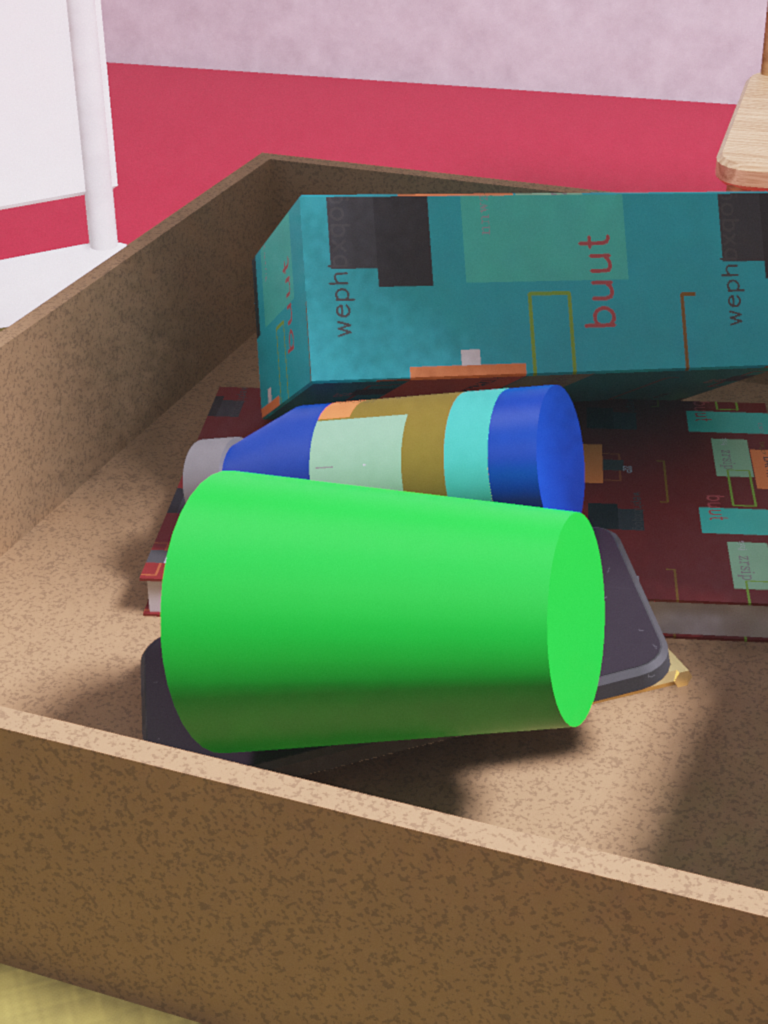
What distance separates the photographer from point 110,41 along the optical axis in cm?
410.7

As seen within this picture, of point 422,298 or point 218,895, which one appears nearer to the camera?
point 218,895

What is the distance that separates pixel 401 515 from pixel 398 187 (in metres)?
0.330

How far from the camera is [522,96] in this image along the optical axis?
3834 millimetres

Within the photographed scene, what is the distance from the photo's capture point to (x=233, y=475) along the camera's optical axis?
0.450 meters

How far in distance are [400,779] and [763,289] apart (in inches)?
9.00

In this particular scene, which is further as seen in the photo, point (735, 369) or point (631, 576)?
point (735, 369)

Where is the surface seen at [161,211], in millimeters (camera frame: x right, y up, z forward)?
(-416, 562, 3196)

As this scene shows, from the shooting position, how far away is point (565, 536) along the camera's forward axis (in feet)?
1.357

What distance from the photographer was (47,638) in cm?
54.4

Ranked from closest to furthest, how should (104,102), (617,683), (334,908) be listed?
(334,908) → (617,683) → (104,102)

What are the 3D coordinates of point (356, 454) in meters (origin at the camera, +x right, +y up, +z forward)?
(-0.008, 0.017, 0.513)

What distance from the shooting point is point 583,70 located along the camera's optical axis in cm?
382.0

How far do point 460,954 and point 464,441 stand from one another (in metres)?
0.179

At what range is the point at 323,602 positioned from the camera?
1.357 ft

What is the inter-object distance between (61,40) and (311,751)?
4.279 ft

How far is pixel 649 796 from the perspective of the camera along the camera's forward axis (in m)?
0.472
